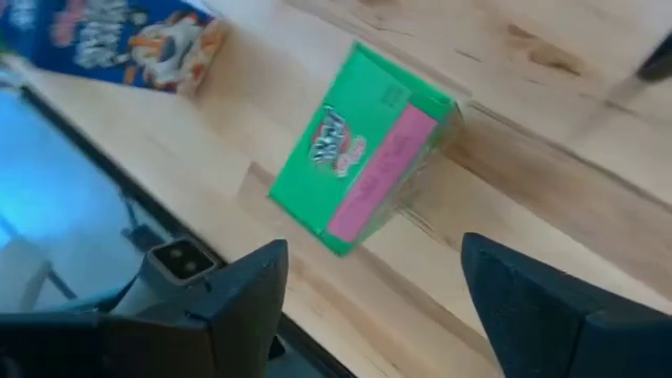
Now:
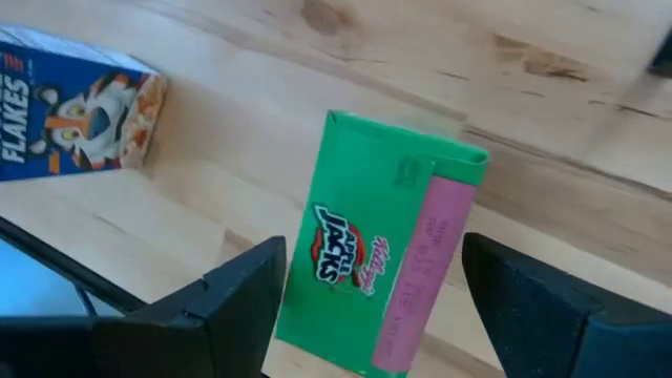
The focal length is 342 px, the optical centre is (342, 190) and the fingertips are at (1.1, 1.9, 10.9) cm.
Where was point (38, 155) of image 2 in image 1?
[119, 65]
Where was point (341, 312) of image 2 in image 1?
[318, 185]
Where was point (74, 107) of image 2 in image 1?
[153, 31]
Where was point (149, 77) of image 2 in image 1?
[214, 19]
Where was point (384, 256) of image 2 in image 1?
[359, 151]
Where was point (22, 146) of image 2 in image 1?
[112, 54]
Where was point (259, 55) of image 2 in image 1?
[307, 15]
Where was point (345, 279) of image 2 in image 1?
[328, 162]
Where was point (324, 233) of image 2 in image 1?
[324, 125]
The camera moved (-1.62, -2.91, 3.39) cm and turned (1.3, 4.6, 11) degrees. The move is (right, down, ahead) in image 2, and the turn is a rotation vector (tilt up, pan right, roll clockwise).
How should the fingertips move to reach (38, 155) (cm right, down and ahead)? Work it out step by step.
Same point in image 1: (119, 65)
Lens distortion: small
Without the rotation = (119, 65) rotated by (-1.3, -4.6, -11) degrees = (59, 116)
Parallax in y = 116 - 155 = -39 px
Pixels from centre = 116 - 190 = -74 px
Depth = (focal length × move down - pixels from centre × move ahead) / parallax = (342 × (-2.91) - (-74) × 3.39) / (-39) = (-995.22 - (-250.86)) / (-39) = -744.36 / (-39) = 19.1 cm
Right of the camera ≈ -17.2 cm
Down from the camera ≈ -1.9 cm
Offset = (right, down, depth) - fingertips = (-17.2, -1.9, 19.1) - (1.1, 1.9, 10.9) = (-18.3, -3.8, 8.2) cm
Would the fingertips close on that exact spot? no
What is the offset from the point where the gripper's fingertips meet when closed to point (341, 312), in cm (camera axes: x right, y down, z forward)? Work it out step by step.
Same point in image 1: (318, 185)
Lens distortion: small
Without the rotation = (318, 185) rotated by (-1.3, -4.6, -11) degrees = (291, 200)
Parallax in y = 200 - 312 = -112 px
Pixels from centre = 200 - 190 = 10 px
Depth = (focal length × move down - pixels from centre × move ahead) / parallax = (342 × (-2.91) - 10 × 3.39) / (-112) = (-995.22 - 33.9) / (-112) = -1029.12 / (-112) = 9.2 cm
Right of the camera = (x - centre x) × depth / focal length = (341 - 342) × 9.2 / 342 = 0.0 cm
Down from the camera = (y - centre y) × depth / focal length = (312 - 190) × 9.2 / 342 = 3.3 cm
Offset = (right, down, depth) - fingertips = (0.0, 3.3, 9.2) - (1.1, 1.9, 10.9) = (-1.1, 1.4, -1.7) cm
Would the fingertips close on that exact spot? yes
